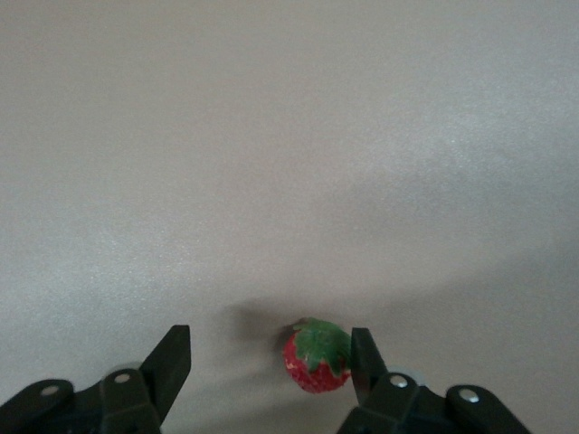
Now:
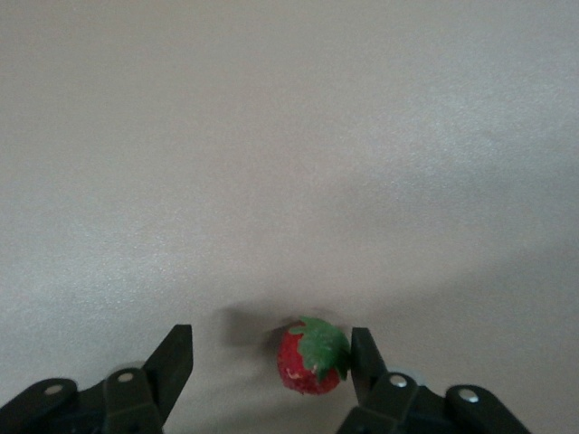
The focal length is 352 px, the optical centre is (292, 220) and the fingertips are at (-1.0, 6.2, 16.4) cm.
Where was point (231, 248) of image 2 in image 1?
[234, 249]
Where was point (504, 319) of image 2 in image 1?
[508, 321]
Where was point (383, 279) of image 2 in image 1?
[386, 281]
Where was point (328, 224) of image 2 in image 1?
[332, 227]
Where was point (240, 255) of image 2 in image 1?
[243, 256]
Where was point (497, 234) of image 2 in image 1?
[500, 236]
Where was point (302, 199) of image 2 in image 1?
[305, 203]
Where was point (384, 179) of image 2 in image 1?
[385, 183]
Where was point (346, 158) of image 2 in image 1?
[348, 162]
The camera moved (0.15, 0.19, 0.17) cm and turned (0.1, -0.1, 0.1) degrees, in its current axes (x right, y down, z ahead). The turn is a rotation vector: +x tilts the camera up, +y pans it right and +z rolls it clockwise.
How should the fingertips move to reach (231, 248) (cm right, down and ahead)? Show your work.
In image 1: (234, 249)
Lens distortion: small
Corrected for the turn = (234, 249) rotated by (-0.1, 0.1, -0.1) degrees = (235, 250)
Disparity in x = 235 - 231 = 4 px, too small to triangulate
Depth by eye ≈ 17.3 cm
Right of the camera = (x - centre x) · depth / focal length = (231 - 292) · 17.3 / 352 = -3.0 cm
Down from the camera = (y - centre y) · depth / focal length = (248 - 220) · 17.3 / 352 = 1.4 cm
From the fingertips = (right, down, depth) - fingertips = (-3.0, 1.4, 17.3) - (-1.0, 6.2, 16.4) = (-2.0, -4.8, 0.9) cm
Between the fingers? no
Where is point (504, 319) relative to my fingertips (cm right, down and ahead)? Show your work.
In image 1: (508, 321)
Lens distortion: small
Corrected for the turn = (508, 321) rotated by (-0.1, 0.1, -0.1) degrees = (509, 321)
Disparity in x = 509 - 504 = 5 px, too small to triangulate
Depth by eye ≈ 16.5 cm
Right of the camera ≈ 10.1 cm
Down from the camera ≈ 4.7 cm
From the fingertips = (right, down, depth) - fingertips = (10.1, 4.7, 16.5) - (-1.0, 6.2, 16.4) = (11.1, -1.5, 0.1) cm
Between the fingers? no
